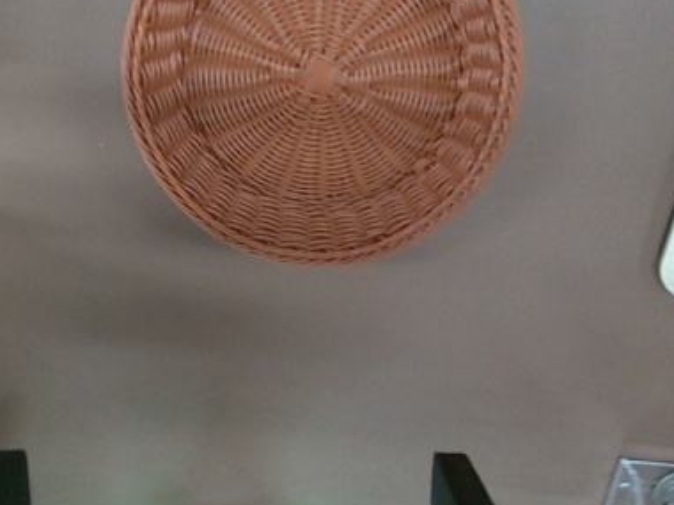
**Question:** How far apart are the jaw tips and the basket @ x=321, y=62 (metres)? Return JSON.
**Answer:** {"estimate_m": 0.43}

